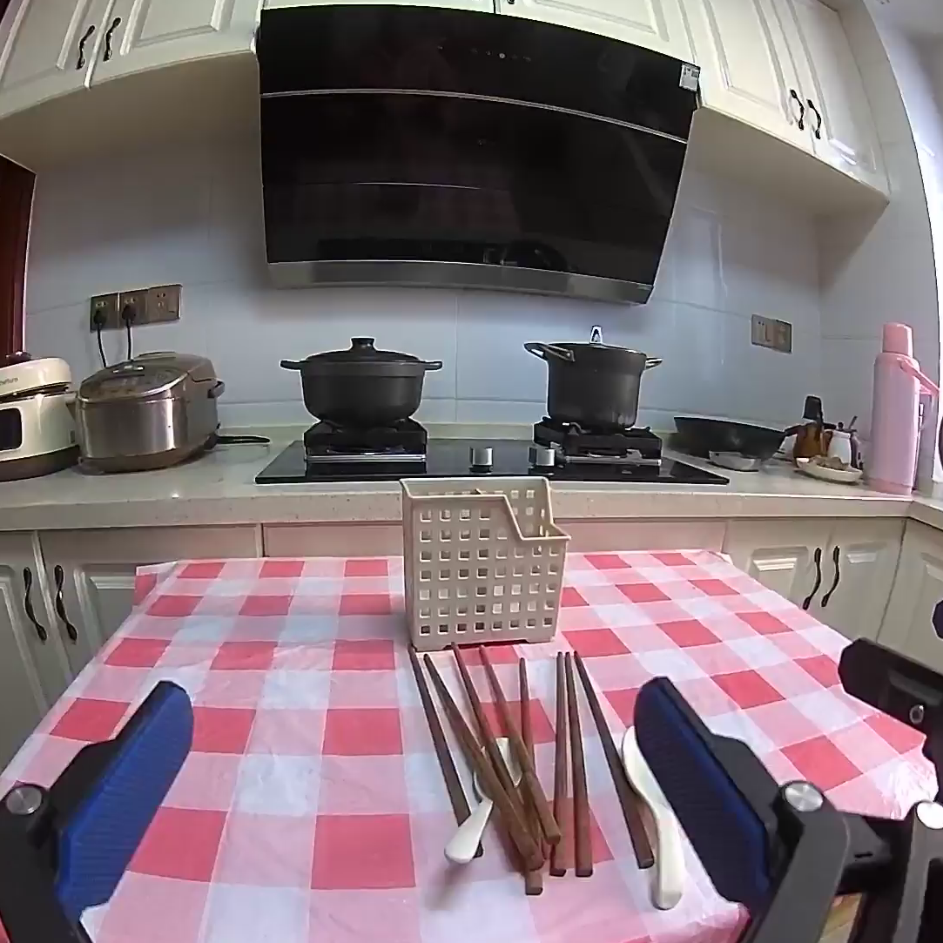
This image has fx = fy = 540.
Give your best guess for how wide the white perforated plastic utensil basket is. 14.7 centimetres
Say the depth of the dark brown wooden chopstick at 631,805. 28.8 centimetres
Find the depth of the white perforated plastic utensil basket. 46.7 centimetres
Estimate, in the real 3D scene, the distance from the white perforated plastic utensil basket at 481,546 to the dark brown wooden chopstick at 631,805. 25.3 centimetres
